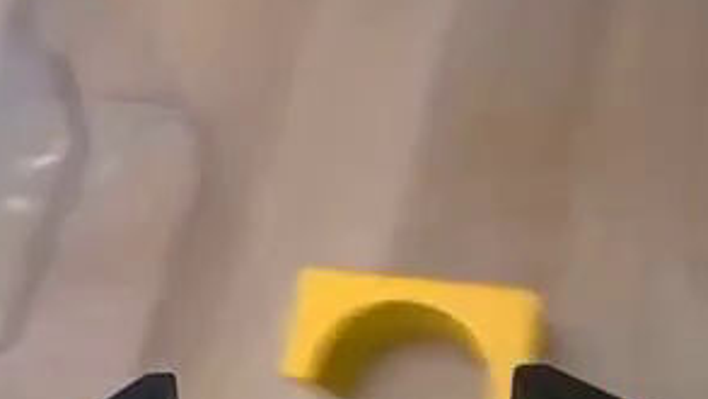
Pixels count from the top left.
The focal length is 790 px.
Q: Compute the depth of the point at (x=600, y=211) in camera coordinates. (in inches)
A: approx. 8.7 inches
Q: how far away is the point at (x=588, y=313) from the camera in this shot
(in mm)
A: approx. 211 millimeters
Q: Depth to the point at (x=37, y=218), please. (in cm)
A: approx. 27.1 centimeters
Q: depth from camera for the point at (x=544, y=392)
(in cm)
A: approx. 9.5 centimeters
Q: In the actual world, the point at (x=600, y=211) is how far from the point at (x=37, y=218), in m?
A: approx. 0.186 meters
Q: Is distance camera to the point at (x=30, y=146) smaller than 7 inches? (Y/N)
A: N
